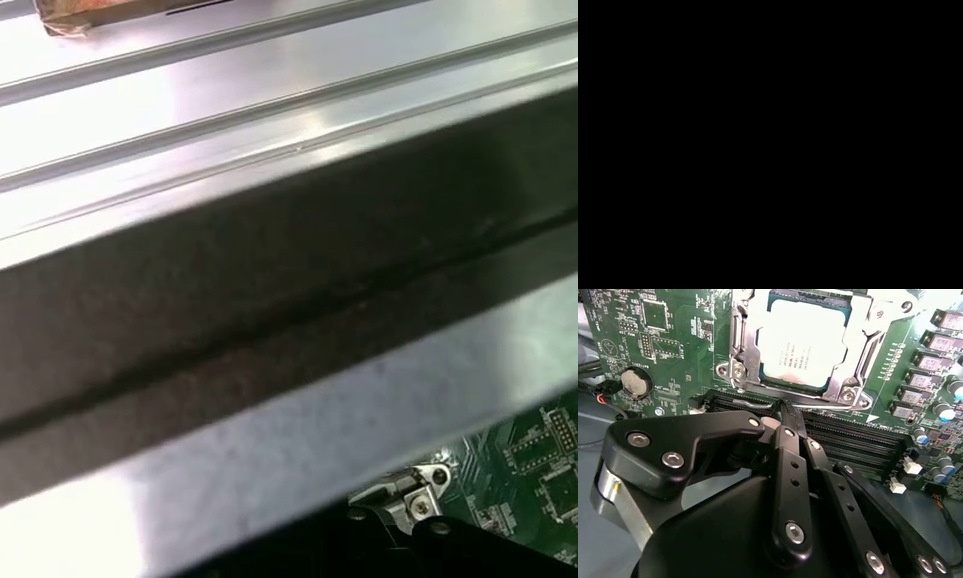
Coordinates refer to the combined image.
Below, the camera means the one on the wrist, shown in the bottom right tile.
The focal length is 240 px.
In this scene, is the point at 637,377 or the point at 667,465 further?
the point at 637,377

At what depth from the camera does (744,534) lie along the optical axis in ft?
0.218

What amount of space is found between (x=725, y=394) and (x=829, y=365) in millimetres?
74

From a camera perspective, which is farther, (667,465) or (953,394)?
(953,394)

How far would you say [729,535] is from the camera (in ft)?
0.210

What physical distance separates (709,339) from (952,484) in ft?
0.660

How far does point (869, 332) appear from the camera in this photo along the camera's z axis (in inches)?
4.89

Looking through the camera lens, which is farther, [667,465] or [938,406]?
[938,406]

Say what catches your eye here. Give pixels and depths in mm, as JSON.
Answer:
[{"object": "green board", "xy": [669, 342], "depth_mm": 157}, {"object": "silver-grey cpu", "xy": [802, 346], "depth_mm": 133}]

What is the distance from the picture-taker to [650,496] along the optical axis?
0.070 meters

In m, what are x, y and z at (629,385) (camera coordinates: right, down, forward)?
(-0.104, -0.034, 0.176)

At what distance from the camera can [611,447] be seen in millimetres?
68

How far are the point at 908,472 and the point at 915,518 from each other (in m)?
0.039

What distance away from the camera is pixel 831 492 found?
9.1cm

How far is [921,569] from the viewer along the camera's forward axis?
0.250 feet

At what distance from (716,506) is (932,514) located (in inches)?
6.73

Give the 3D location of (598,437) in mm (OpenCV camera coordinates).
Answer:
(-136, 5, 187)

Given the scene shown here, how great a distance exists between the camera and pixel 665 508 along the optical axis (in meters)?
0.069
